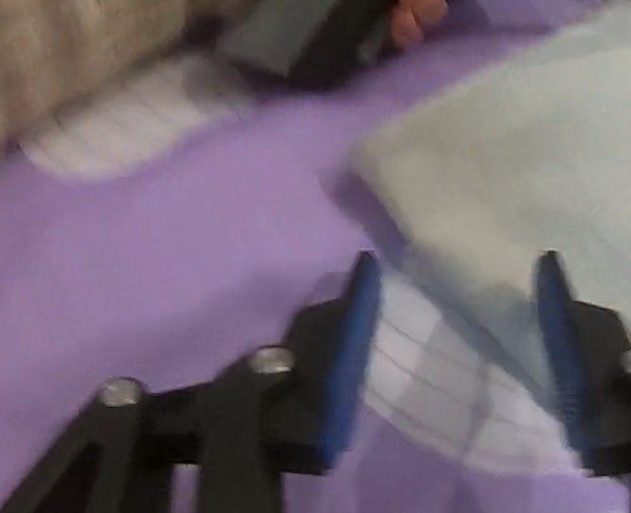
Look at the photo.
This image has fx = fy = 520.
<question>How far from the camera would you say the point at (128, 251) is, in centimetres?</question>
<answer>13.8 centimetres.</answer>
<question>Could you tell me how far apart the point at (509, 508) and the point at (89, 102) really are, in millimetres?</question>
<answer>172 millimetres.</answer>
